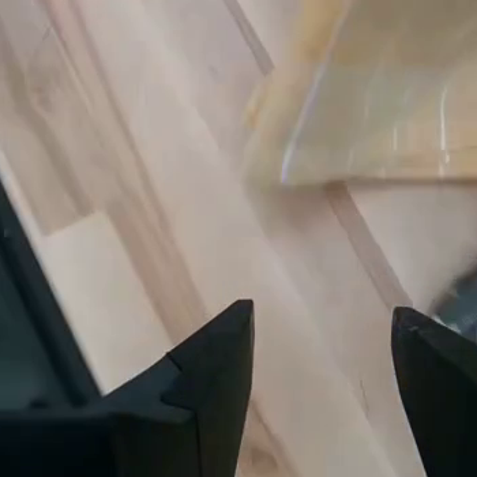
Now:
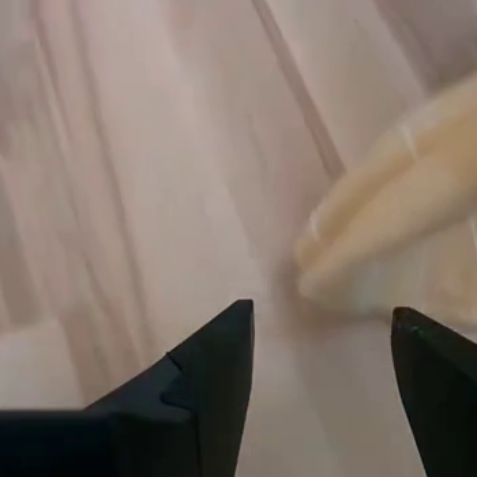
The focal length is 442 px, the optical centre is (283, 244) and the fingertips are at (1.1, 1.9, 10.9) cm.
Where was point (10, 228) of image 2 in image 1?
[63, 157]
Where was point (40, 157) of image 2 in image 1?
[70, 108]
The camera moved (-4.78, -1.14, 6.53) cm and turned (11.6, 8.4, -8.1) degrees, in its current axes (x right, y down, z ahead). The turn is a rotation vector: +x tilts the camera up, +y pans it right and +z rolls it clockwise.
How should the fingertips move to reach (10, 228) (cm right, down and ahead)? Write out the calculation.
Match in image 1: (63, 157)
Lens distortion: small
Corrected for the turn = (63, 157) rotated by (-11.6, -8.4, 8.1) degrees = (-8, 207)
Disparity in y = 207 - 228 = -21 px
Pixels from centre = 207 - 244 = -37 px
Depth = (focal length * move down - pixels from centre * move ahead) / disparity = (442 * (-1.14) - (-37) * 6.53) / (-21) = (-503.88 - (-241.61)) / (-21) = -262.27 / (-21) = 12.5 cm
Right of the camera = (x - centre x) * depth / focal length = (10 - 283) * 12.5 / 442 = -7.7 cm
Down from the camera = (y - centre y) * depth / focal length = (228 - 244) * 12.5 / 442 = -0.5 cm
From the fingertips = (right, down, depth) - fingertips = (-7.7, -0.5, 12.5) - (1.1, 1.9, 10.9) = (-8.8, -2.4, 1.6) cm
Would closing now pinch that exact spot? no
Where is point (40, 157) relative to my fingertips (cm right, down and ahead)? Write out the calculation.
Match in image 1: (70, 108)
Lens distortion: small
Corrected for the turn = (70, 108) rotated by (-11.6, -8.4, 8.1) degrees = (13, 161)
Disparity in x = 13 - 40 = -27 px
Pixels from centre = 13 - 283 = -270 px
Depth = (focal length * move right - pixels from centre * move ahead) / disparity = (442 * (-4.78) - (-270) * 6.53) / (-27) = (-2112.76 - (-1763.1)) / (-27) = -349.66 / (-27) = 13.0 cm
Right of the camera = (x - centre x) * depth / focal length = (40 - 283) * 13.0 / 442 = -7.1 cm
Down from the camera = (y - centre y) * depth / focal length = (157 - 244) * 13.0 / 442 = -2.6 cm
From the fingertips = (right, down, depth) - fingertips = (-7.1, -2.6, 13.0) - (1.1, 1.9, 10.9) = (-8.2, -4.5, 2.1) cm
Would closing now pinch that exact spot? no
